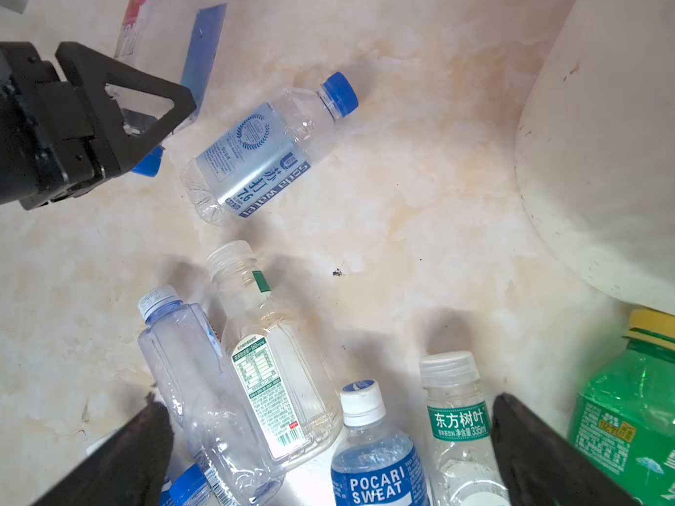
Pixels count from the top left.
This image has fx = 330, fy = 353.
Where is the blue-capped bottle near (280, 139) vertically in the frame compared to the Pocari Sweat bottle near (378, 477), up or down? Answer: Up.
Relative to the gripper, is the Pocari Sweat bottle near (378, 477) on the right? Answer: Yes.
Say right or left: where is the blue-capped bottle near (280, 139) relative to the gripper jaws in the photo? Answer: Left.
